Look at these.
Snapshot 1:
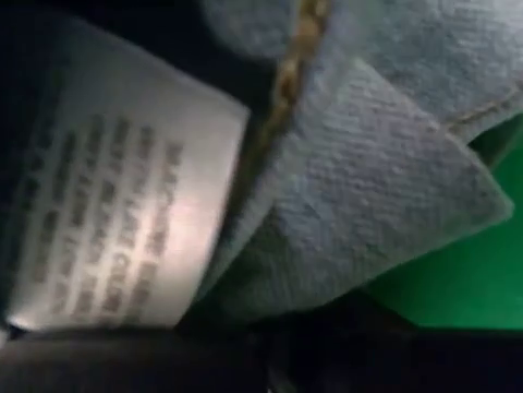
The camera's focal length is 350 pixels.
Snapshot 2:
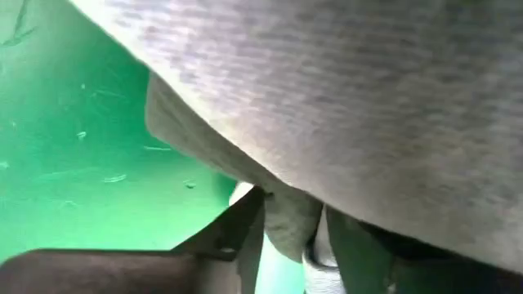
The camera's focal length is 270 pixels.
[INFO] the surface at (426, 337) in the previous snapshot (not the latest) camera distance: 3.9 cm
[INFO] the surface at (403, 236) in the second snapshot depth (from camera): 6.3 cm
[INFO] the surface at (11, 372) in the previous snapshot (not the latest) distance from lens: 3.4 cm
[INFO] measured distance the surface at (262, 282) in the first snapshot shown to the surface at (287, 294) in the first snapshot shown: 0.5 cm
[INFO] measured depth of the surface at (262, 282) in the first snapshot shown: 6.4 cm
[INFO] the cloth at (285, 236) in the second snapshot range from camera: 10.9 cm
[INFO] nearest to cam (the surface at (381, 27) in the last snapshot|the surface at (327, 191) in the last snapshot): the surface at (381, 27) in the last snapshot
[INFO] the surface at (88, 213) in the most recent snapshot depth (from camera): 11.1 cm
